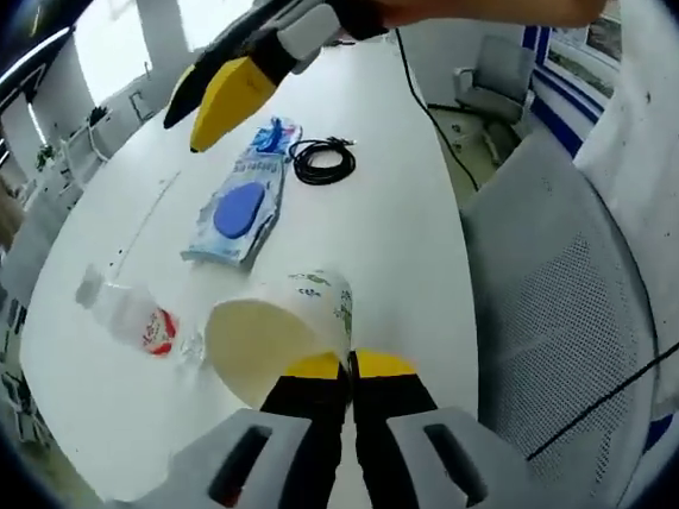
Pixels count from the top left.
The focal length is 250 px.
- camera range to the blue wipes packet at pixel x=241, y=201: 14.5 in
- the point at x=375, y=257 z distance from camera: 12.1 in
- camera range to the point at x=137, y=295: 6.5 in
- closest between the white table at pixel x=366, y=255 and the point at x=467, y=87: The white table at pixel x=366, y=255
